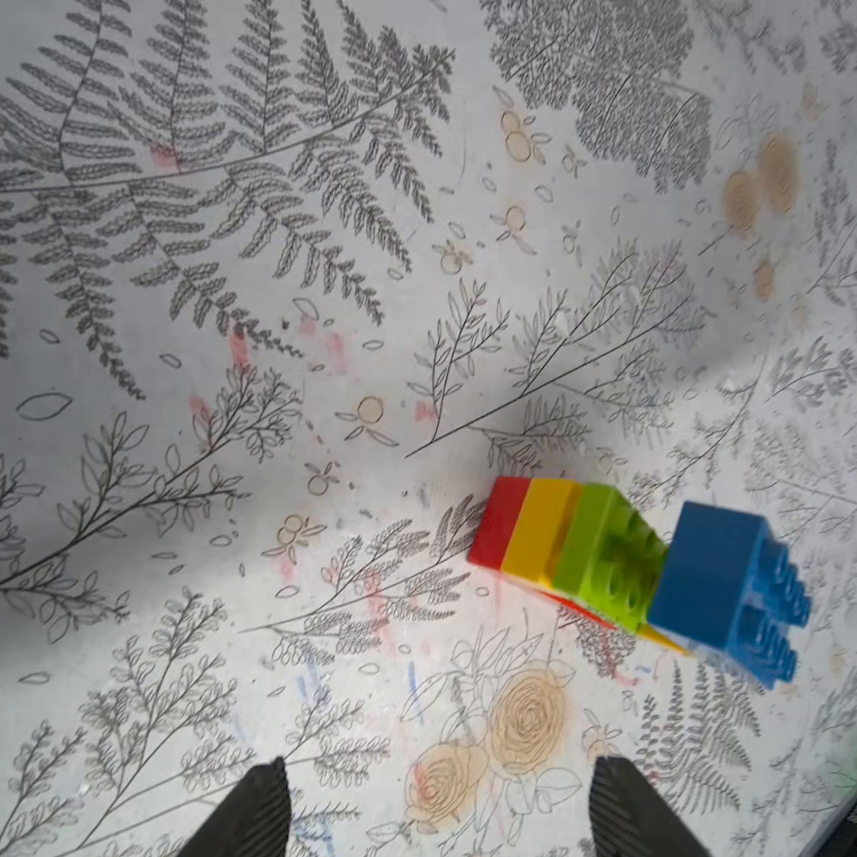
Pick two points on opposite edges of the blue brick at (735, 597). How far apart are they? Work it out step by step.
Physical size ≈ 3.1 cm
Opposite edges: (718, 652), (761, 517)
Apparent size = sqrt((761 - 718)^2 + (652 - 517)^2) = 142 px
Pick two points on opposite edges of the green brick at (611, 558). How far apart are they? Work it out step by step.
Physical size ≈ 3.0 cm
Opposite edges: (593, 612), (631, 505)
Apparent size = sqrt((631 - 593)^2 + (612 - 505)^2) = 114 px
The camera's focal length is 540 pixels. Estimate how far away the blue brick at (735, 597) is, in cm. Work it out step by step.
Distance from the camera = focal length * physical size / apparent size = 540 * 3.1 / 142 = 11.8 cm
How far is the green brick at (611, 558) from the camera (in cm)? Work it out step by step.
Distance from the camera = focal length * physical size / apparent size = 540 * 3.0 / 114 = 14.2 cm
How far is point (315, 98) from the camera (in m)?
0.16
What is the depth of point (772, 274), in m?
0.28
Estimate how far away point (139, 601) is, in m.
0.14
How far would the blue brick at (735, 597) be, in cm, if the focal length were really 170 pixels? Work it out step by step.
Distance from the camera = focal length * physical size / apparent size = 170 * 3.1 / 142 = 3.7 cm
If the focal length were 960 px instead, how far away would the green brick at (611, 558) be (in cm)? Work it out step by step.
Distance from the camera = focal length * physical size / apparent size = 960 * 3.0 / 114 = 25.3 cm
